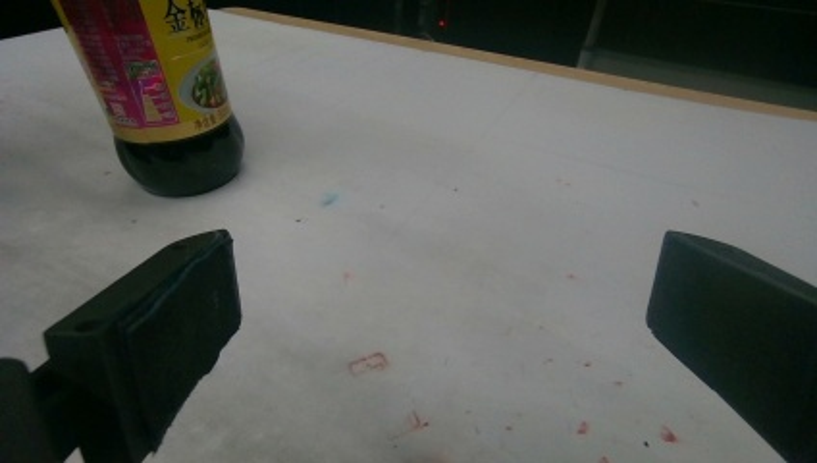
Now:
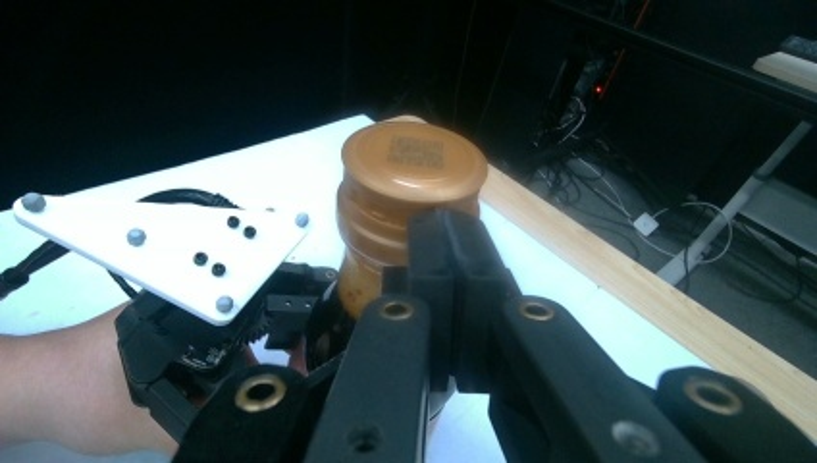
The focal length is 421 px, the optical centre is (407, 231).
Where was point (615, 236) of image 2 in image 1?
hidden
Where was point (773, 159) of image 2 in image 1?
[592, 29]
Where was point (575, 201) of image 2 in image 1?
hidden
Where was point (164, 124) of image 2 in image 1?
out of view
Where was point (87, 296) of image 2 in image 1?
out of view
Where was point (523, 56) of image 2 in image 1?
out of view
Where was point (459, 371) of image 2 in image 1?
on the gripper
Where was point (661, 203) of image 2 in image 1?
hidden
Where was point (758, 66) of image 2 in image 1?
out of view
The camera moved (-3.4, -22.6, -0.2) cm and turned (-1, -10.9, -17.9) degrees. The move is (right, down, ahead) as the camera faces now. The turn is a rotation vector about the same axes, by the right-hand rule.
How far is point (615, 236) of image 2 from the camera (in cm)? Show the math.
Same point in image 1: hidden, so can't triangulate
Depth by eye ≈ 161.7 cm
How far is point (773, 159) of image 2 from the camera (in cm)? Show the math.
Same point in image 1: (592, 29)
Lens distortion: small
Corrected for the turn = (592, 29) rotated by (1, 10.9, 17.9) degrees = (764, 83)
Disparity in y = 83 - 159 = -76 px
Pixels from centre = 83 - 231 = -148 px
Depth = (focal length · move down - pixels from centre · move ahead) / disparity = (421 · (-22.6) - (-148) · (-0.2)) / (-76) = (-9514.6 - 29.6) / (-76) = -9544.2 / (-76) = 125.6 cm
